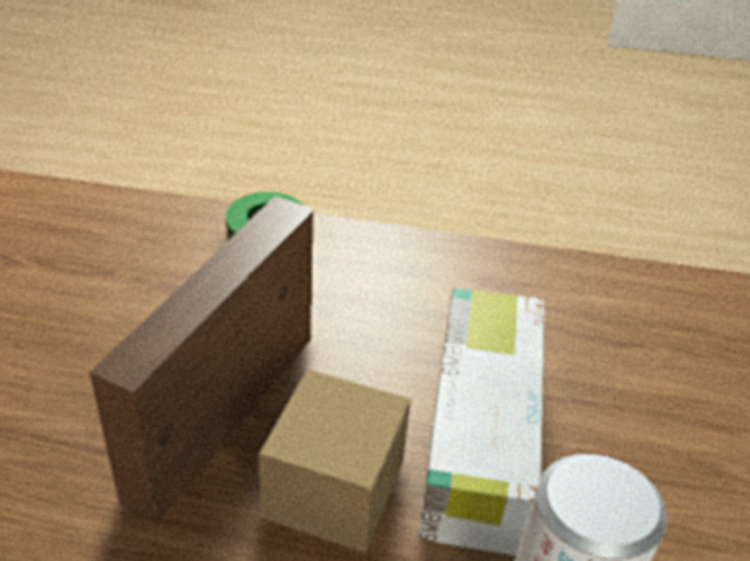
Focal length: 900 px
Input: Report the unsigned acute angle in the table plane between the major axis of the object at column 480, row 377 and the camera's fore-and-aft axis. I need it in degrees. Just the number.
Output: 5
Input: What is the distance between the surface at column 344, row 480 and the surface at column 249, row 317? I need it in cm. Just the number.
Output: 11.9
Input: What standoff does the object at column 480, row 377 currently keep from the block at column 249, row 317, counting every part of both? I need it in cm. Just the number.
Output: 9.2
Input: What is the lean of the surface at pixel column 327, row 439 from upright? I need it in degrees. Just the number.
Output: 90
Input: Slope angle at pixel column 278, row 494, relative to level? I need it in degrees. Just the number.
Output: 90
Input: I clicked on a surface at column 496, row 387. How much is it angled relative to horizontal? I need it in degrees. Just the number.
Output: 0
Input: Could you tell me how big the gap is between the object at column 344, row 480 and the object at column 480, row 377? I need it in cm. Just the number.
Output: 1.5
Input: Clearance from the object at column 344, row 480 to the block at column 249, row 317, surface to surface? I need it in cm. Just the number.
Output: 4.0
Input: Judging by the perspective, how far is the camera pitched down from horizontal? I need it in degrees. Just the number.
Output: 39
